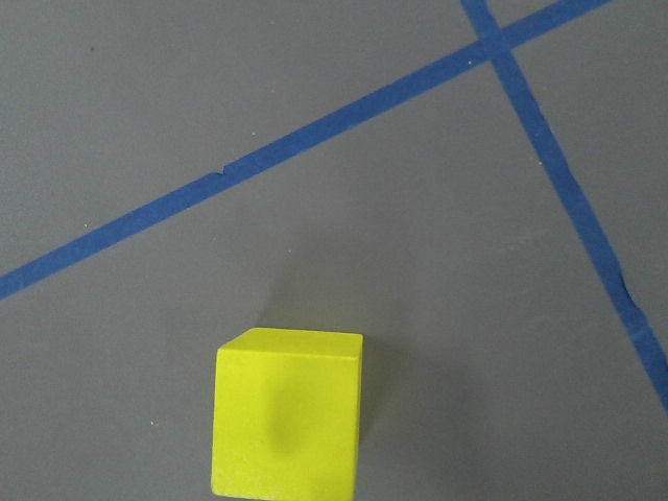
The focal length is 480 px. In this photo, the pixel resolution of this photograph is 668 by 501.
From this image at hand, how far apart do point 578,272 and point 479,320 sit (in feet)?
0.15

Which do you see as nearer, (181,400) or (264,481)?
(264,481)

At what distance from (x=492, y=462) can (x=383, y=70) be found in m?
0.18

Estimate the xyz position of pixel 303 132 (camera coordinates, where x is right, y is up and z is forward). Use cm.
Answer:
(-1.4, 5.4, 21.5)

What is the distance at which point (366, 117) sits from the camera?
0.698ft

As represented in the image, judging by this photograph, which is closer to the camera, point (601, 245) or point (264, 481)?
point (264, 481)

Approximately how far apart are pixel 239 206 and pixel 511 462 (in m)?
0.16

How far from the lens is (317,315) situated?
0.701 feet

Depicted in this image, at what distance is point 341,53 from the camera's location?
0.21m

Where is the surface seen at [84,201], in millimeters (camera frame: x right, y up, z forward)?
(-115, 23, 223)

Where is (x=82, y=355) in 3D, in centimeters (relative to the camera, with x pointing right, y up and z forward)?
(-11.5, -4.7, 22.2)

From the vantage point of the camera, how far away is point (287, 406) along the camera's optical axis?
166 mm

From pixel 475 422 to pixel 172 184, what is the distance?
170 millimetres

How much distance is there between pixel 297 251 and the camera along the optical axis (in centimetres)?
21.5

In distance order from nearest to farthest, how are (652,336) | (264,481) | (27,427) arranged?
(264,481) < (652,336) < (27,427)

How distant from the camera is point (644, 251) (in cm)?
20.3

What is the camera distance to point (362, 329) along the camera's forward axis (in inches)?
8.35

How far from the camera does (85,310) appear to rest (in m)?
0.22

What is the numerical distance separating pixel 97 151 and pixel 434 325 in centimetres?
17.1

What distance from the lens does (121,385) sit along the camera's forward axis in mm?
221

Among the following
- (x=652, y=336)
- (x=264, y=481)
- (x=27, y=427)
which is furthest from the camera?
(x=27, y=427)

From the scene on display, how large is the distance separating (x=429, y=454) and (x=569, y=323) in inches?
3.23

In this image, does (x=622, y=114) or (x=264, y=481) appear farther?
(x=622, y=114)
